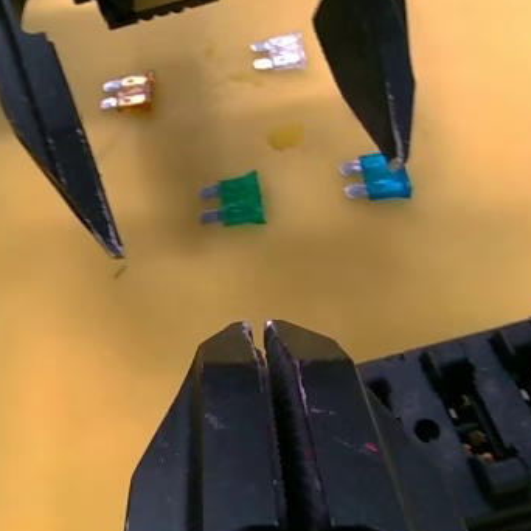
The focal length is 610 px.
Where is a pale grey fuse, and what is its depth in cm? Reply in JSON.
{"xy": [278, 52], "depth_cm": 22.4}
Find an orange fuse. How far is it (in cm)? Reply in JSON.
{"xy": [129, 93], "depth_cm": 21.4}
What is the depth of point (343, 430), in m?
0.068
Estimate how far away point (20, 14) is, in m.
0.142
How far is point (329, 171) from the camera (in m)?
0.194
